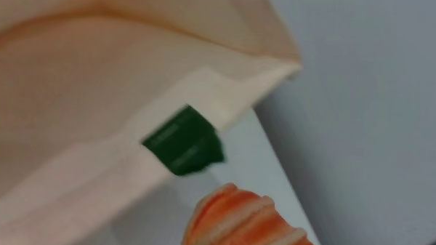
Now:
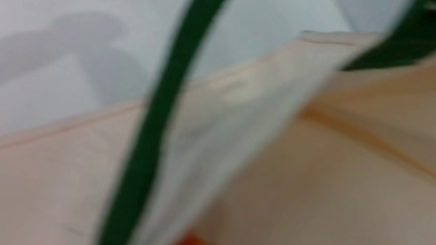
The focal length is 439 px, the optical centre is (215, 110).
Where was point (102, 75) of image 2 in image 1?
out of view
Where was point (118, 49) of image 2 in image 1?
out of view
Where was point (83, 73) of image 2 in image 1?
out of view
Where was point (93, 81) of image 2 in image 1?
out of view
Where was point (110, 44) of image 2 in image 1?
out of view
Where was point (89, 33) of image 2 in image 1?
out of view
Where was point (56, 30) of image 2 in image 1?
out of view
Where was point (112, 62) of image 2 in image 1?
out of view
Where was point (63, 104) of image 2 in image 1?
out of view
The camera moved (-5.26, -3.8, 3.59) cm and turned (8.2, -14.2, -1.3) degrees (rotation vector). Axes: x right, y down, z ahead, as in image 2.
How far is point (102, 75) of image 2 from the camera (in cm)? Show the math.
Same point in image 1: out of view, so can't triangulate
Estimated depth ≈ 38.1 cm
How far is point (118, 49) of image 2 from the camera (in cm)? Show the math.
Same point in image 1: out of view, so can't triangulate
Estimated depth ≈ 41.0 cm
